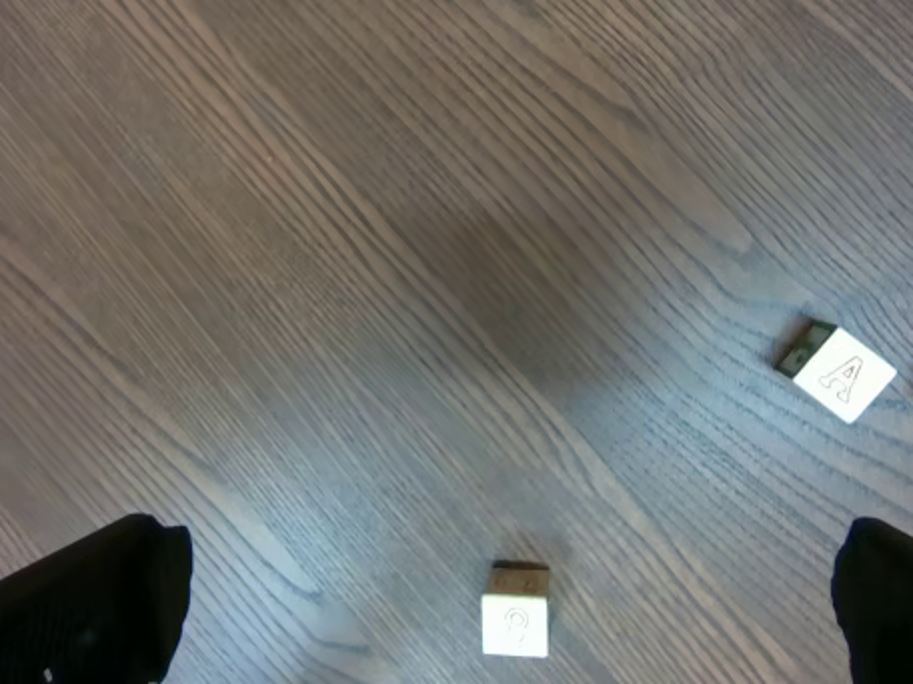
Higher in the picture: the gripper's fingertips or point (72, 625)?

In the picture, the gripper's fingertips appear higher than point (72, 625).

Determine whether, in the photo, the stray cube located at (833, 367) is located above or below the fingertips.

In the photo, the stray cube located at (833, 367) is above the fingertips.

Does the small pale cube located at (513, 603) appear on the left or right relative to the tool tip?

The answer is right.

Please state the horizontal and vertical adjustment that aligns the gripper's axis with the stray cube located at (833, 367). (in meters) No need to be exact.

In the tool frame, pointing the fingers straight at the stray cube located at (833, 367) calls for a shift of 0.15 meters right and 0.06 meters down.

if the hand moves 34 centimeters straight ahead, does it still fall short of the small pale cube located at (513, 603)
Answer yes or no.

No

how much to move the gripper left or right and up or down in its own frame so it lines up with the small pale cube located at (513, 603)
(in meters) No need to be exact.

The in-plane displacement from the gripper axis to the small pale cube located at (513, 603) amounts to 0.01 meters right and 0.18 meters down.

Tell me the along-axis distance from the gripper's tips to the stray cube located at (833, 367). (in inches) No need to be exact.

The stray cube located at (833, 367) is 7 inches ahead.

